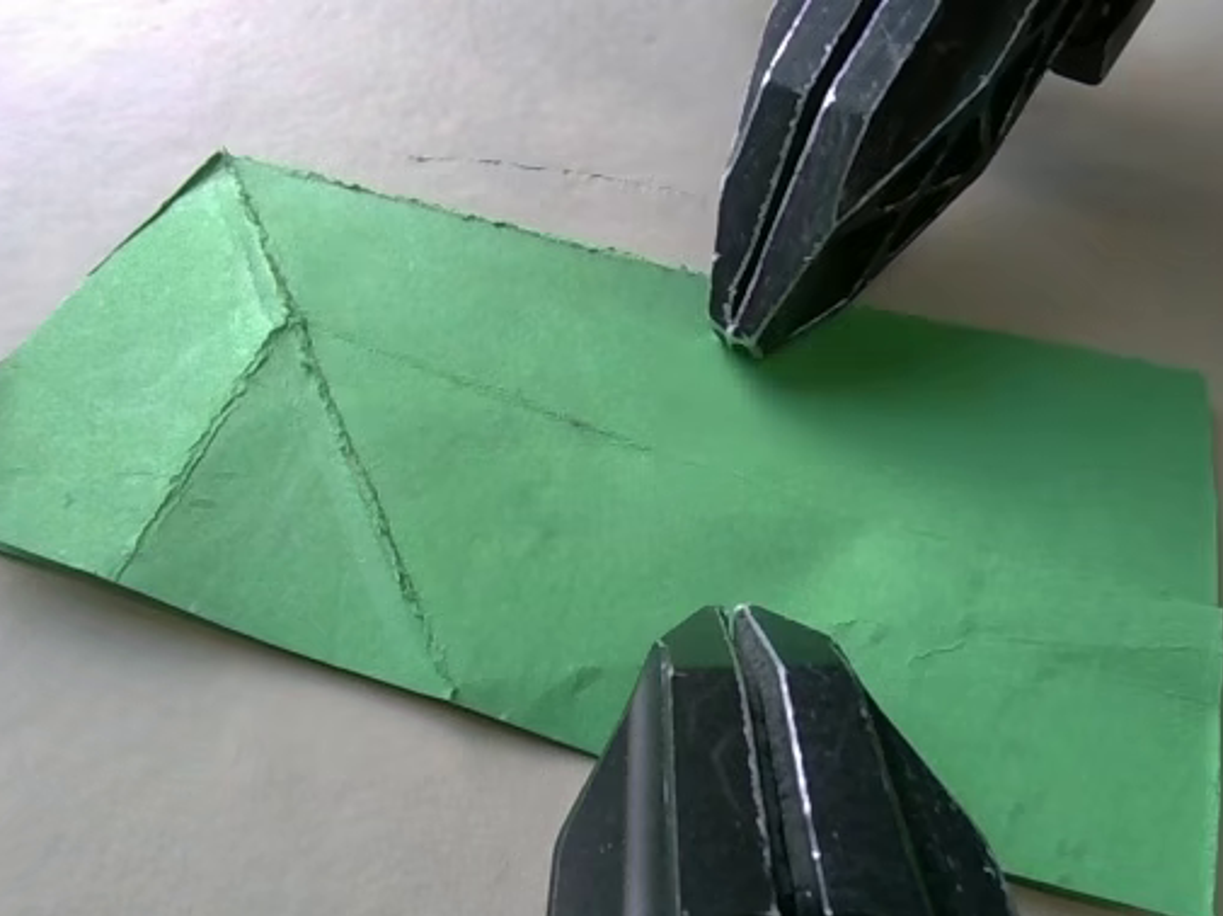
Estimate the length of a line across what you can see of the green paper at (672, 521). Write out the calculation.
Physical size ≈ 15.2 cm
Edge pixels: (9, 361), (1222, 654)
Apparent size = √((1222 − 9)² + (654 − 361)²) = 1248 px
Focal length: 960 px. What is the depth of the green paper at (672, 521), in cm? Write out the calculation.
Depth = focal length × physical size ÷ apparent size = 960 × 15.2 ÷ 1248 = 11.7 cm
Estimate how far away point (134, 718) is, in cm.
10.1
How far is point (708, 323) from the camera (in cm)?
12.9
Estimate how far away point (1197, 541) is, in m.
0.114
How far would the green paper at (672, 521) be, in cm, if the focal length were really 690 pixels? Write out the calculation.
Depth = focal length × physical size ÷ apparent size = 690 × 15.2 ÷ 1248 = 8.4 cm
